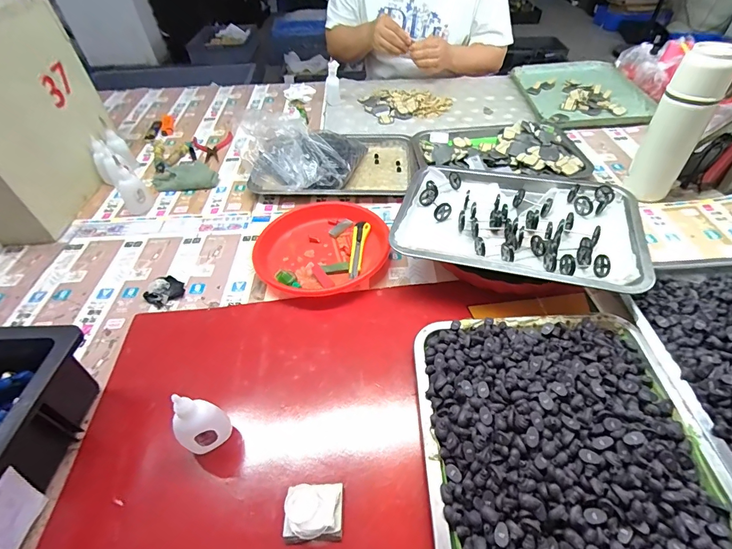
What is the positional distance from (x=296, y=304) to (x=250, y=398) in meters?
0.134

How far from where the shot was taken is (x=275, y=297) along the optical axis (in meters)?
0.529

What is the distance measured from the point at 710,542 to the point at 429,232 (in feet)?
1.300

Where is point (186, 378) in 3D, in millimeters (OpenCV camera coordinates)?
(-211, 122, 452)

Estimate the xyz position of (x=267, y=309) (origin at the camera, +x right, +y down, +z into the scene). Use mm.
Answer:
(-132, 47, 513)

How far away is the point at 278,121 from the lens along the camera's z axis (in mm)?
661

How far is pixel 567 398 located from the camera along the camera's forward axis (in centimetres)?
34.9

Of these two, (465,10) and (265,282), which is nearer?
(265,282)

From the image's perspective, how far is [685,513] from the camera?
29.8 cm

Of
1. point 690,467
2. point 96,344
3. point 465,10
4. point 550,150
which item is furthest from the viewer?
point 465,10

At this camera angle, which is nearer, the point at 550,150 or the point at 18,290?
the point at 18,290

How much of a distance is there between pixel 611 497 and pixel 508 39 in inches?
45.52

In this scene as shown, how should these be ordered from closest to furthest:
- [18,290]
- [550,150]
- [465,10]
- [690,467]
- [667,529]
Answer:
[667,529], [690,467], [18,290], [550,150], [465,10]

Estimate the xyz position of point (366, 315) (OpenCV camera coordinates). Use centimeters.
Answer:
(0.1, 5.3, 49.3)

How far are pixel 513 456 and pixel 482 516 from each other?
55mm

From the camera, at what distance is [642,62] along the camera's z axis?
0.857 m

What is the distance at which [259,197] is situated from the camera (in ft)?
2.321

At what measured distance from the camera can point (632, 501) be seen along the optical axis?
292 millimetres

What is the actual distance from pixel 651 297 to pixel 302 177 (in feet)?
1.743

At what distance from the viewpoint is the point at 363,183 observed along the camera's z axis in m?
0.714

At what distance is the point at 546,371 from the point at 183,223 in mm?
611

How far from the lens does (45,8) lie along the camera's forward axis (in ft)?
2.115

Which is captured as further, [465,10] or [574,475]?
[465,10]
